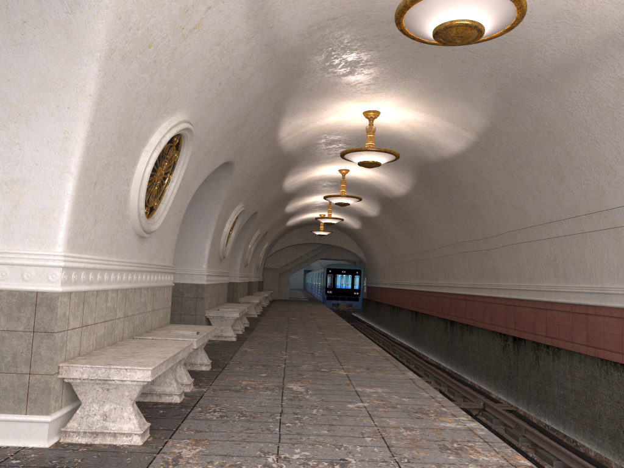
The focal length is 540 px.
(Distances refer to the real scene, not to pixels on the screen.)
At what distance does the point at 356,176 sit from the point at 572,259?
7568mm

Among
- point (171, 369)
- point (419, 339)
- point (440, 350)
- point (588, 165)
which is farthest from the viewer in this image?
point (419, 339)

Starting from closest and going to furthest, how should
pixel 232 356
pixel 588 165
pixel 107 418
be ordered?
pixel 107 418
pixel 588 165
pixel 232 356

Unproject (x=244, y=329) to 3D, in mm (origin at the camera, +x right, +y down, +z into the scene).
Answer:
(-1462, 2070, 11729)

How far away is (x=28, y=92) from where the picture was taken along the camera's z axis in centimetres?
340

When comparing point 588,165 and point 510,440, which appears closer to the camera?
point 588,165

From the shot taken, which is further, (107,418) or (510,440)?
(510,440)

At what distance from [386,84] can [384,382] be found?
4.23m

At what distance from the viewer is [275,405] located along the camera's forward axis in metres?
4.81

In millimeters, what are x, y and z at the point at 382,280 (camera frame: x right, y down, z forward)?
(3158, 2046, 24035)

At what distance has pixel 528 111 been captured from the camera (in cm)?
704

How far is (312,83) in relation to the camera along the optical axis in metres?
7.29

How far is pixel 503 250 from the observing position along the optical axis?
10.3 metres

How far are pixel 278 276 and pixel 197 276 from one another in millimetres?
20226

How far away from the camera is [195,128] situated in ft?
18.7

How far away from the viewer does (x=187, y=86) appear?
4.82 metres

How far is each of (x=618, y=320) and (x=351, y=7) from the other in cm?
496

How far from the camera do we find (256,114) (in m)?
7.20

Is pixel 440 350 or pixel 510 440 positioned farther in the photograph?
pixel 440 350

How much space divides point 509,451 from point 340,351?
16.8 feet

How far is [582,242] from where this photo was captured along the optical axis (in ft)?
24.6

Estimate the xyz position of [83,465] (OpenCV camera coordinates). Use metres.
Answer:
(-1.32, 1.34, 3.12)

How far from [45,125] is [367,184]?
1237cm
